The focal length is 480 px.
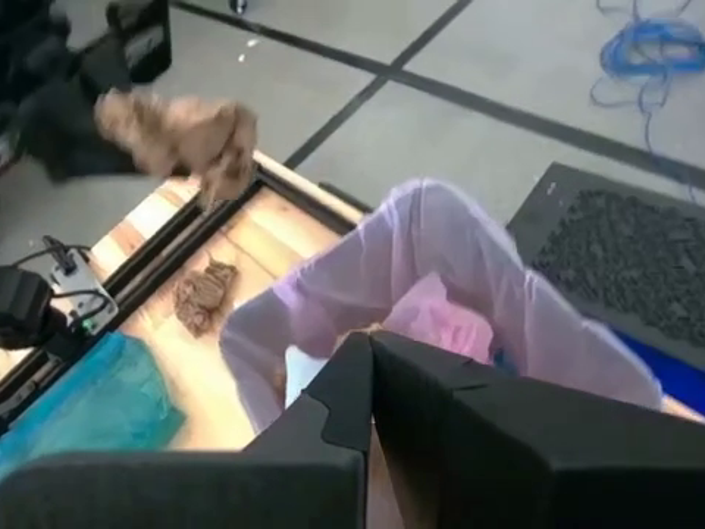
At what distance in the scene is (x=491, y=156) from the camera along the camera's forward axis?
164.7cm

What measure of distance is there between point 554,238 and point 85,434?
0.726 meters

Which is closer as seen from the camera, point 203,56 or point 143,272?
point 143,272

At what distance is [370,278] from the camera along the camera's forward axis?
0.355 metres

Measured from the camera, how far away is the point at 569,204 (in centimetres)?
79.1

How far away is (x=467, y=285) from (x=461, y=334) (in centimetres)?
3.4

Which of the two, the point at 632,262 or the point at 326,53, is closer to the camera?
the point at 632,262

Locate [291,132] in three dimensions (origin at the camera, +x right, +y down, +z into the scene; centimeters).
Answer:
(-26.3, -56.2, 202.4)

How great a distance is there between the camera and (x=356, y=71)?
212.4cm

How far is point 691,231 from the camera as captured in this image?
0.712m

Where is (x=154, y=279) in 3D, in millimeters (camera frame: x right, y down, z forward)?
(-290, 23, 679)

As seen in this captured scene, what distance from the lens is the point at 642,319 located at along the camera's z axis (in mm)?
664

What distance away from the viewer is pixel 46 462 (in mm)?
36

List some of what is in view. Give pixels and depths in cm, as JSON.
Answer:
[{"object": "dark mat", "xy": [673, 279], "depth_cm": 68.2}]

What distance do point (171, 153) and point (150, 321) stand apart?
473 mm

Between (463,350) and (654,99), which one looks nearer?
(463,350)

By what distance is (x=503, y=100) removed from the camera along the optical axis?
1.775 metres

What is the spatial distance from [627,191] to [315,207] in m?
0.499
